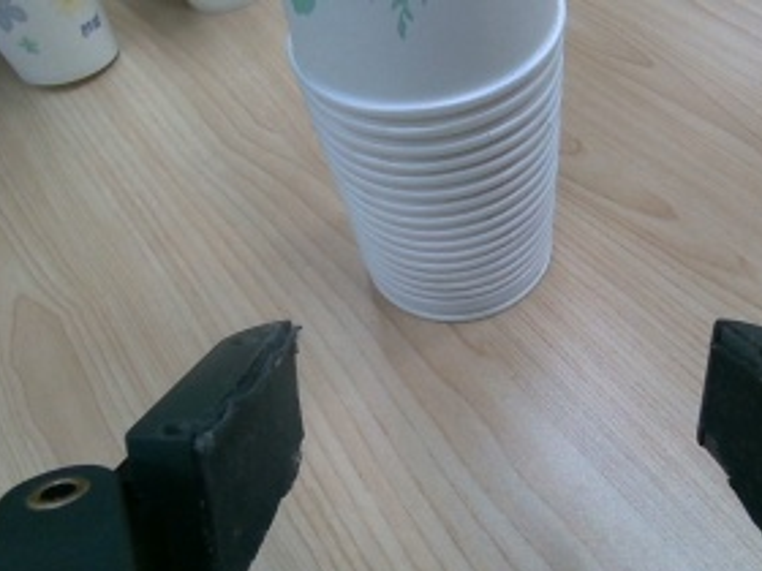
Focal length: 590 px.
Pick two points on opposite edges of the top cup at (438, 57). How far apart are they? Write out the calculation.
Actual size ≈ 6.0 cm
Opposite edges: (292, 57), (545, 57)
Size in the image = 545 - 292 = 253 px
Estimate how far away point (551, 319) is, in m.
0.212
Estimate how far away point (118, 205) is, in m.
0.265
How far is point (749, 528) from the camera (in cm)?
17.0
